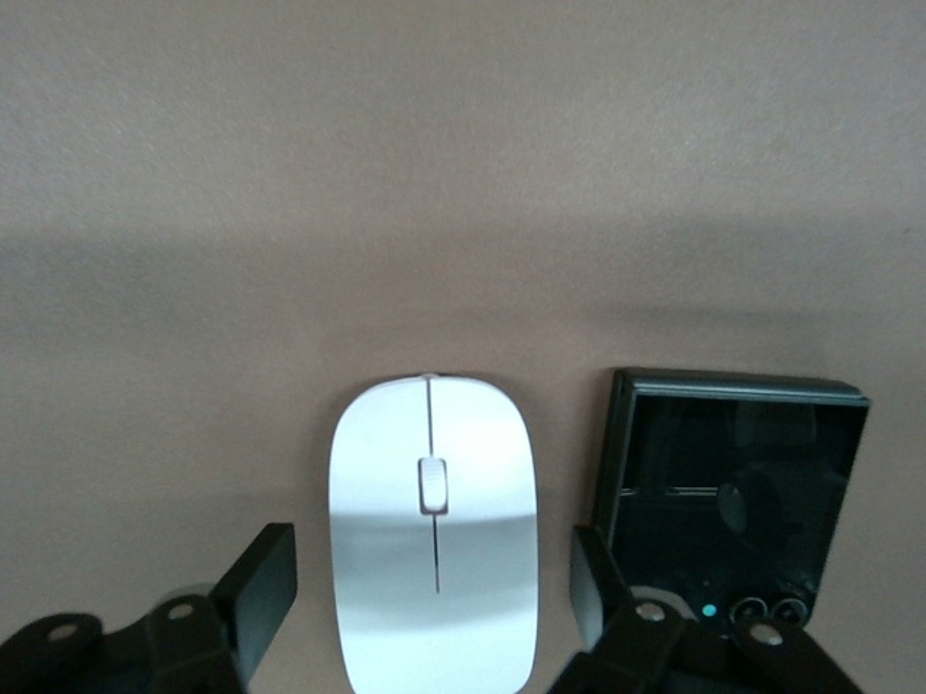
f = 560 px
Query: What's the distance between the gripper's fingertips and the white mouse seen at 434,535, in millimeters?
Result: 17 millimeters, roughly.
